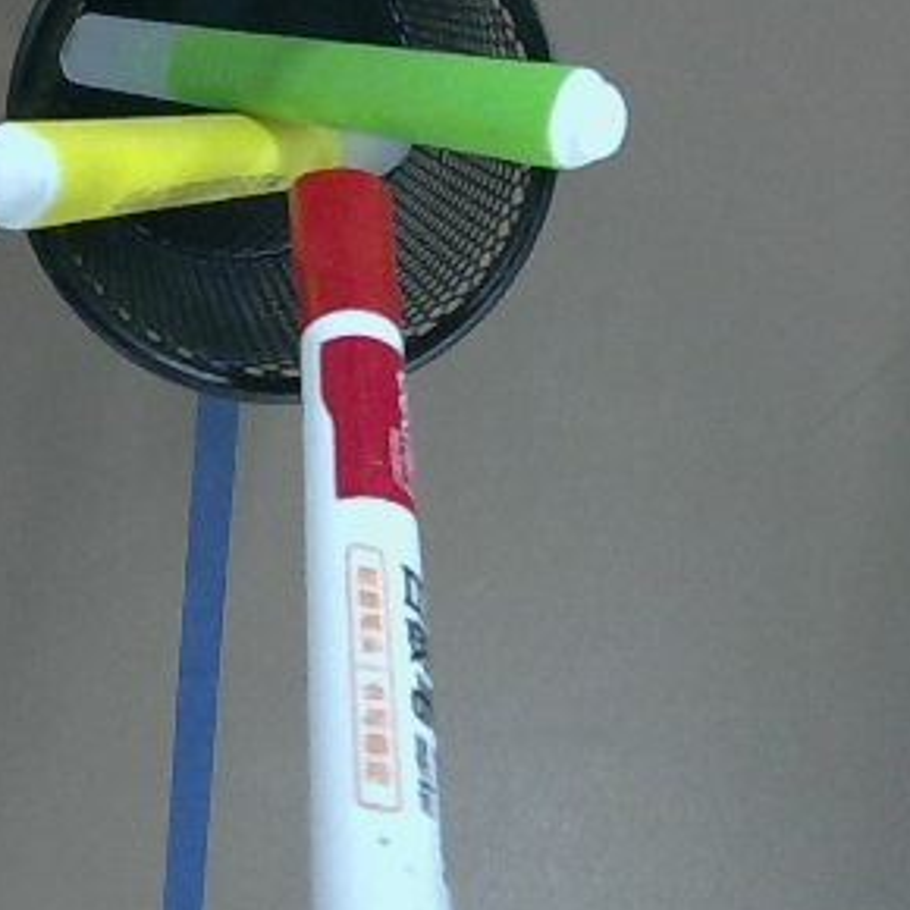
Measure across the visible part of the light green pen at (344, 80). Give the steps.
Physical span ~ 1.3 cm
Edge pixels: (338, 126), (349, 46)
Span in pixels = sqrt((349 - 338)**2 + (126 - 46)**2) = 81 px
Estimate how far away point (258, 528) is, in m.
0.350
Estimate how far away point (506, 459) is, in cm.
35.3
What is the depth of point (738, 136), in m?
0.342
